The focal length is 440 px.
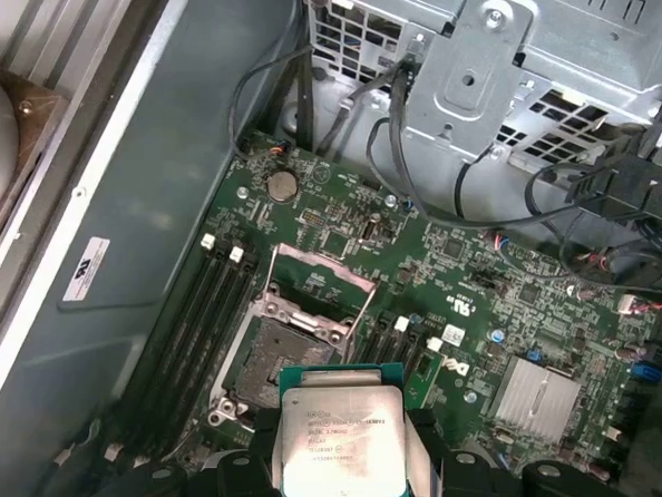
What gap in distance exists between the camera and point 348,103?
319 millimetres

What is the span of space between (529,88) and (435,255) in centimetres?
11.5

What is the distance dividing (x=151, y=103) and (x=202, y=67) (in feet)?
0.144

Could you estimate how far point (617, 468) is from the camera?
28.4 centimetres

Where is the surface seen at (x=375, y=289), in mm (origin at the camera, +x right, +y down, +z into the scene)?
(29, 27, 293)

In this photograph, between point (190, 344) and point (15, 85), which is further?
point (15, 85)

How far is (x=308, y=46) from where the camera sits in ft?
0.972

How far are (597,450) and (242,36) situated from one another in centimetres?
33.8

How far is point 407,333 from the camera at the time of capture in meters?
0.286

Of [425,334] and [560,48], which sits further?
[425,334]

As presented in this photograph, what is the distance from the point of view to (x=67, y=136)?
0.152m

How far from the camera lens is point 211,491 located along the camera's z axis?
102 mm

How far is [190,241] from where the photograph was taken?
11.58 inches

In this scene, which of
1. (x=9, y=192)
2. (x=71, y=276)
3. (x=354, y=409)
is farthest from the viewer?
(x=9, y=192)

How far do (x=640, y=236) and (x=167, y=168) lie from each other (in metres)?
0.298

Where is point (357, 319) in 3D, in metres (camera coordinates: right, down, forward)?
(0.017, 0.046, 0.289)

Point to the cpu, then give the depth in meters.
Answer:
(344,444), 0.153 meters

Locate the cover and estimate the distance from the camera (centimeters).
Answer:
[322,266], 29.9 centimeters

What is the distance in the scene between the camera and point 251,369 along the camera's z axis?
290 mm
